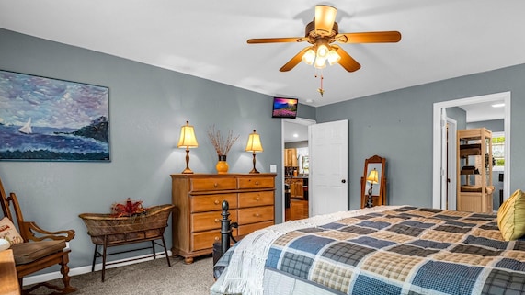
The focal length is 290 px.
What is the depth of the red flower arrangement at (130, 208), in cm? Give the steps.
Opposite edges: (111, 213), (145, 208)
Actual span: about 37.4 cm
Apparent span = sqrt((145 - 111)^2 + (213 - 208)^2) = 34 px
Depth = focal length * actual span / apparent span = 290 * 37.4 / 34 = 319.0 cm
